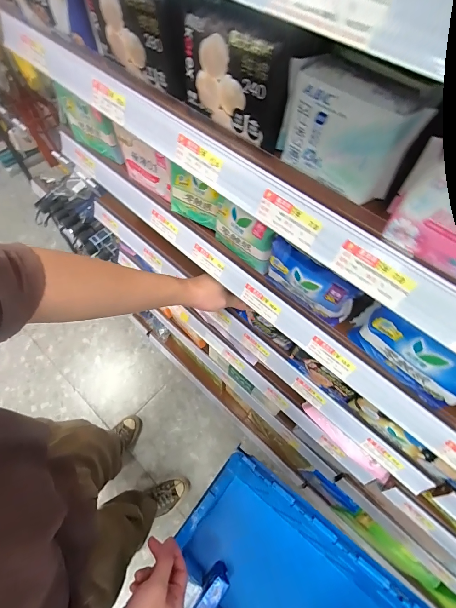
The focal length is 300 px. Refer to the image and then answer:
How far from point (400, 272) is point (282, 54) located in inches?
7.23

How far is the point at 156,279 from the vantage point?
0.464m

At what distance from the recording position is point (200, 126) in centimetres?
29.5

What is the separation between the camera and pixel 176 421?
1.446 metres

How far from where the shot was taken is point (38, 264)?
1.137ft

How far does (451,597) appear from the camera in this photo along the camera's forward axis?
0.830m

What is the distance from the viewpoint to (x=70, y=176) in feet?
3.804

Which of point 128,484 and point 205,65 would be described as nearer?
point 205,65

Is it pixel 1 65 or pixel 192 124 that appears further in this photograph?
pixel 1 65

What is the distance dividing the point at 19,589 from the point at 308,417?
558 mm

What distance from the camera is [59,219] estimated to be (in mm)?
1108

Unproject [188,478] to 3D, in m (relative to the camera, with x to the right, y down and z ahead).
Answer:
(-0.178, 0.780, 1.332)

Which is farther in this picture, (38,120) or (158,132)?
(38,120)

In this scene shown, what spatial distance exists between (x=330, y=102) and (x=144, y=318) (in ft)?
4.519

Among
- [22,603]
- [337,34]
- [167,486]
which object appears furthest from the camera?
[167,486]

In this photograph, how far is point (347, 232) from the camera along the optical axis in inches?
9.65

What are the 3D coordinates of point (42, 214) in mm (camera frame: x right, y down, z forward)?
(-719, -348, 1155)

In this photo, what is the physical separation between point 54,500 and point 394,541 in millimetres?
976

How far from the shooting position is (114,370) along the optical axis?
156.8 centimetres

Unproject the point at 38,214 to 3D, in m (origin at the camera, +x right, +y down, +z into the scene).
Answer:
(-0.731, -0.347, 1.149)

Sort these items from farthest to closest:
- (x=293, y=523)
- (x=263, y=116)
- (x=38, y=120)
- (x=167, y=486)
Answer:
(x=167, y=486)
(x=38, y=120)
(x=293, y=523)
(x=263, y=116)

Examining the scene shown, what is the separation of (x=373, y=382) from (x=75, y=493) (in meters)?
0.469

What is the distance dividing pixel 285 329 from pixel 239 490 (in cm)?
68.2
